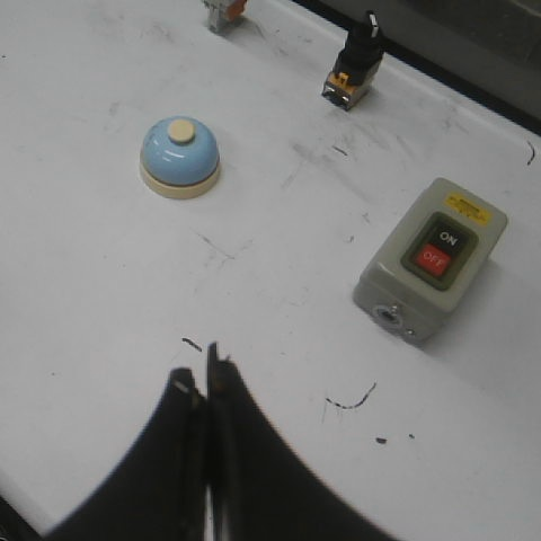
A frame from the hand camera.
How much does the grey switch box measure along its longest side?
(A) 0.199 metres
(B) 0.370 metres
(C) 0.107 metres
C

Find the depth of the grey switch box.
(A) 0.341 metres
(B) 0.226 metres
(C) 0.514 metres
A

